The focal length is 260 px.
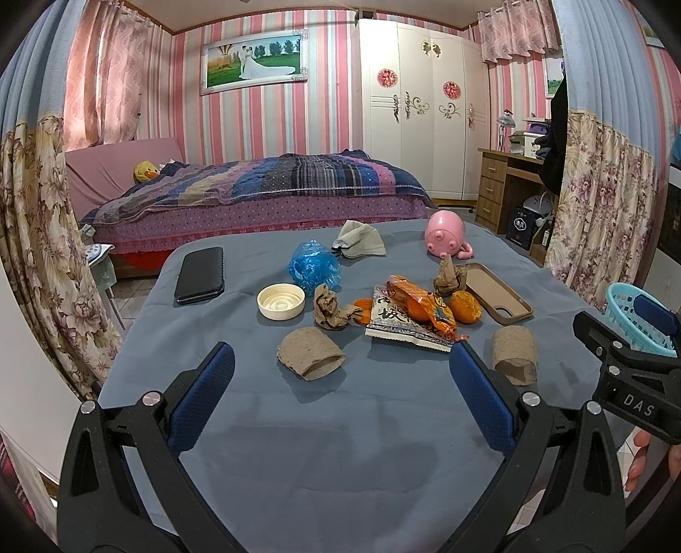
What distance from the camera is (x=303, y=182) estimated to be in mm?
1253

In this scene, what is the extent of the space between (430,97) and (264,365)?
2948mm

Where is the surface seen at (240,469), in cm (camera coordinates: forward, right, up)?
(14.6, -7.5, -15.1)

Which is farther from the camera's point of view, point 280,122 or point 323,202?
point 280,122

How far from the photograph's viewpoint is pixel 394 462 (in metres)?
0.155

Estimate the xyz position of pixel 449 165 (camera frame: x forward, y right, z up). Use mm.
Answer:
(2593, 1215, 1170)

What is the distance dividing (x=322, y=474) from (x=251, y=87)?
3437 mm

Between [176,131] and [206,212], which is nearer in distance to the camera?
[206,212]

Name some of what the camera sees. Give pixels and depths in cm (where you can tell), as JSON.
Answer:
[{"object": "grey mask", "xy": [362, 240], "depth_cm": 46.4}, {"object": "black phone", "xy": [200, 275], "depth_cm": 37.9}, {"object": "white lid", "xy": [281, 301], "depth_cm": 33.6}, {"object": "grey-blue table", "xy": [341, 447], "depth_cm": 17.0}, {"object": "turquoise basket", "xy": [639, 319]}, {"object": "printed packet", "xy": [400, 326], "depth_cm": 26.3}]

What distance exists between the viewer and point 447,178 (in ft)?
8.720

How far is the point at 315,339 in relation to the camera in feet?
0.822

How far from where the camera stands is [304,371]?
0.217m

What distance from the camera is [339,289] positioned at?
37.3 cm

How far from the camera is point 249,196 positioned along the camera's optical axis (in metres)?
1.207

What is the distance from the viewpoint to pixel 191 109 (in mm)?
2425

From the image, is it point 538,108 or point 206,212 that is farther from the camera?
point 538,108

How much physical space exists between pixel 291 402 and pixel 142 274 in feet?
5.387

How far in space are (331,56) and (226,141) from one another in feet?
5.449
